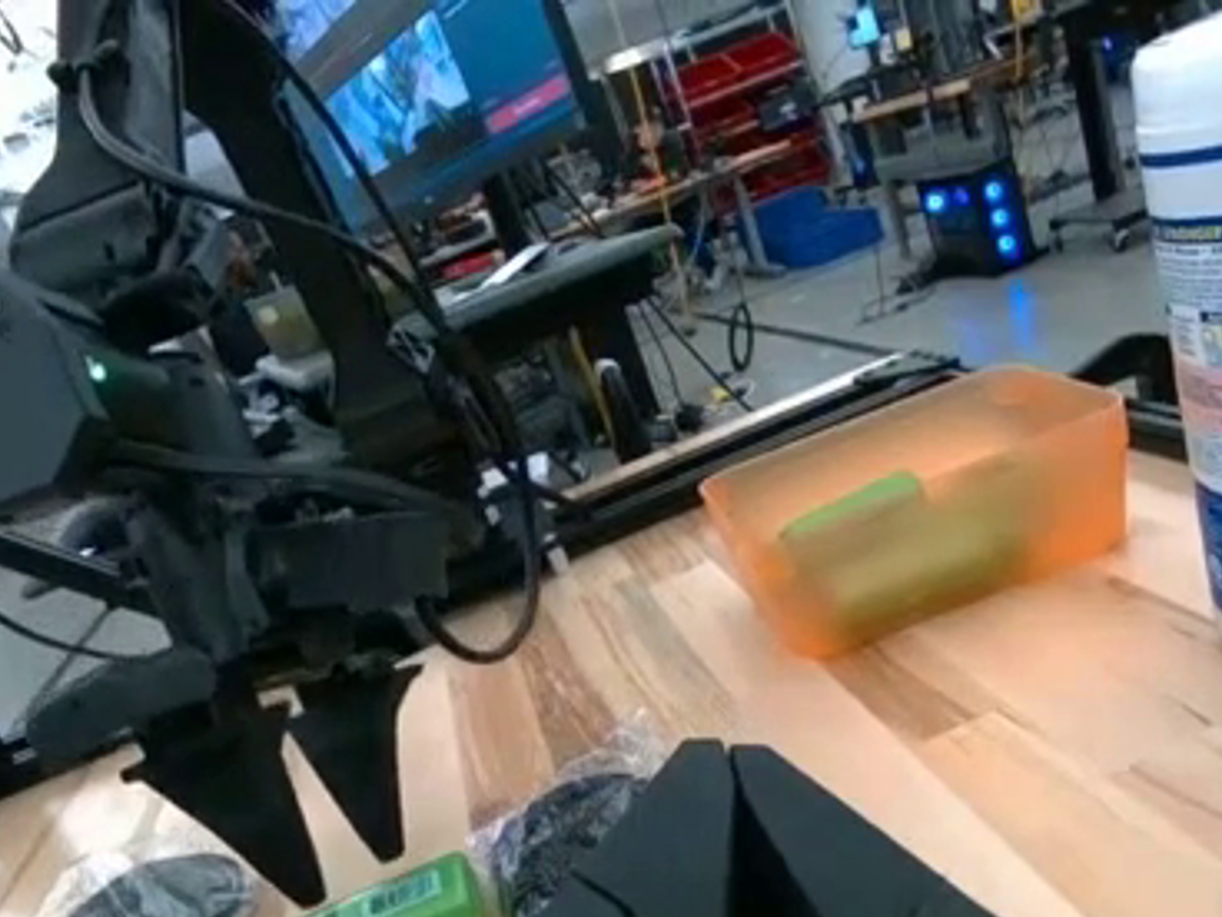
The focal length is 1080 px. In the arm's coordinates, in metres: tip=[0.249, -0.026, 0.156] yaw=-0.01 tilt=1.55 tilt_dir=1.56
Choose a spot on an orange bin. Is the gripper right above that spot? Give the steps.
Orange bin: pixel (951, 496)
Where the gripper would land: below the picture
Error right in the picture ≈ 0.100 m
Error up in the picture ≈ 0.363 m
Picture right, in the arm's axes = (cos(yaw), sin(yaw)) = (cos(-0.01), sin(-0.01)) = (1.000, -0.010)
Picture up, in the arm's axes = (-sin(yaw), cos(yaw)) = (0.010, 1.000)
Move = error right · picture right + error up · picture up = 0.100 · (1.000, -0.010) + 0.363 · (0.010, 1.000) = (0.104, 0.362) m
New position = tip + move = (0.249, -0.026) + (0.104, 0.362) = (0.353, 0.336) m
Length of the move = √(0.104² + 0.362²) = 0.377 m
Lined up (within 0.02 m)? 0.377 ≥ 0.02, so no
